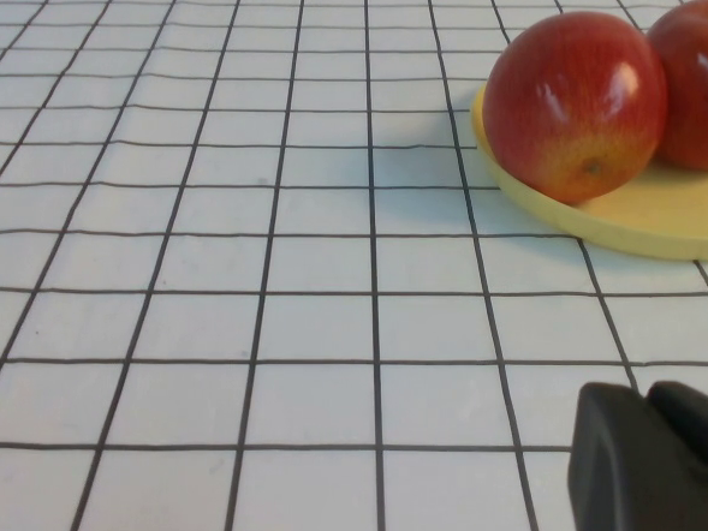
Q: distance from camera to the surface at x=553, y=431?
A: About 25.6cm from the camera.
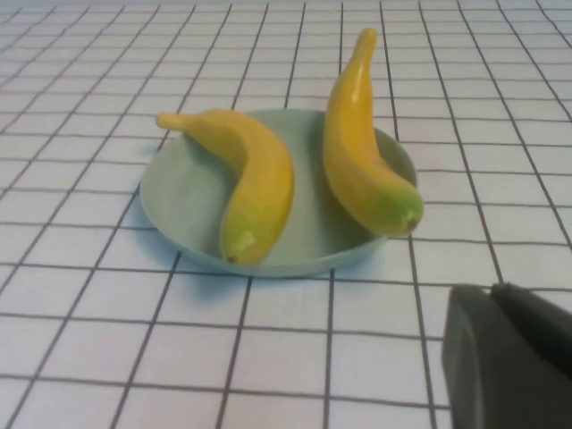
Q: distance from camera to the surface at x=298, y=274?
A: About 33.2cm from the camera.
